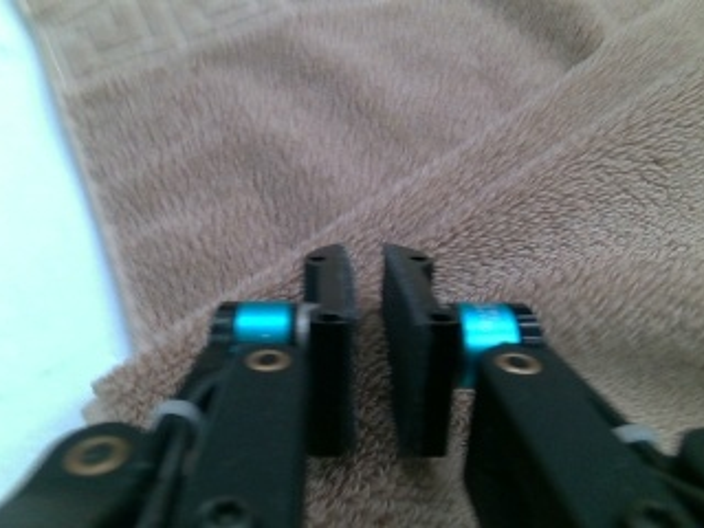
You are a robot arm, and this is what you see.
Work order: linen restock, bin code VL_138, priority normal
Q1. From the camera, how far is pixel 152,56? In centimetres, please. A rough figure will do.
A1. 19 centimetres

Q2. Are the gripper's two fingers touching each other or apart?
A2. Slightly apart

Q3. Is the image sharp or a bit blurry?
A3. A bit blurry

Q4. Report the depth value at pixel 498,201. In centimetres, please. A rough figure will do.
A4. 14 centimetres

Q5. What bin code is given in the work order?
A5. VL_138

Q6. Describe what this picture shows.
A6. A black robot gripper with shiny blue parts is held over a brown towel lying on a pale surface.

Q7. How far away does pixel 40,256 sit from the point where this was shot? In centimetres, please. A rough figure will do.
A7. 14 centimetres

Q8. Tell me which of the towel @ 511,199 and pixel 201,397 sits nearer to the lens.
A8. Pixel 201,397

